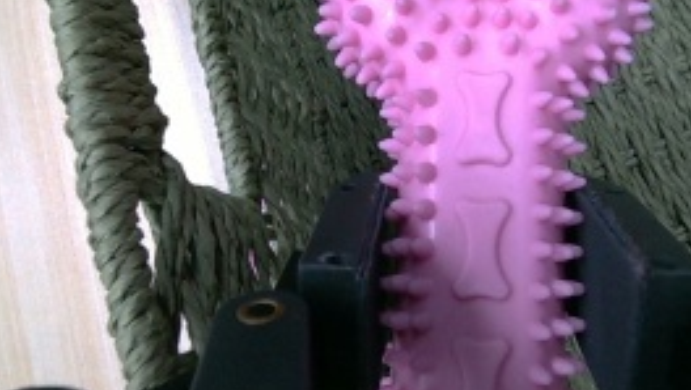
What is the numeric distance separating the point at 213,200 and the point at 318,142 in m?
0.089

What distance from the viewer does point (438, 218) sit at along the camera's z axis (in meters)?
0.074

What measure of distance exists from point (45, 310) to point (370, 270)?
0.210 m

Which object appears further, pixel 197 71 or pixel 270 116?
pixel 197 71

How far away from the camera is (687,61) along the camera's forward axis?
0.549ft

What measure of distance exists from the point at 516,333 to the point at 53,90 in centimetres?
23.7

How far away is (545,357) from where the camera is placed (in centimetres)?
7.1

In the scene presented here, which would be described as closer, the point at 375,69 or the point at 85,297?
the point at 375,69

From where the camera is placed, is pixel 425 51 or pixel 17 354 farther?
pixel 17 354

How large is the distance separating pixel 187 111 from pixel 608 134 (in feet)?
0.511

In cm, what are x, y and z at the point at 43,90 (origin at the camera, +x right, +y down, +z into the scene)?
(-12.4, -4.4, 25.2)

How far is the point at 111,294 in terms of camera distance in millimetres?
78

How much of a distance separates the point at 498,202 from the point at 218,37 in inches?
3.65

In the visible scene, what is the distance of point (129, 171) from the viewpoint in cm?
9.0

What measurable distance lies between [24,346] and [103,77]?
0.625 feet

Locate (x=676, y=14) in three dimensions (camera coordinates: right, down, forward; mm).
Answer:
(107, -58, 169)

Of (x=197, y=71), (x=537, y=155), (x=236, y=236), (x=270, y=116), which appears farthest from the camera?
(x=197, y=71)

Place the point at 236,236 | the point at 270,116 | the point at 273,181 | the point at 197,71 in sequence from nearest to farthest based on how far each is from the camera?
the point at 236,236, the point at 273,181, the point at 270,116, the point at 197,71

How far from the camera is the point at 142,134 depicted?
94 mm

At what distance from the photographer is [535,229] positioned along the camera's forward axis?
7.2cm

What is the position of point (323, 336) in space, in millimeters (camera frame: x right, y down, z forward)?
(-2, 17, 72)

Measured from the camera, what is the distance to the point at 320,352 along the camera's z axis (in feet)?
0.238

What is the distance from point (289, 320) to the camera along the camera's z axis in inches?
2.64
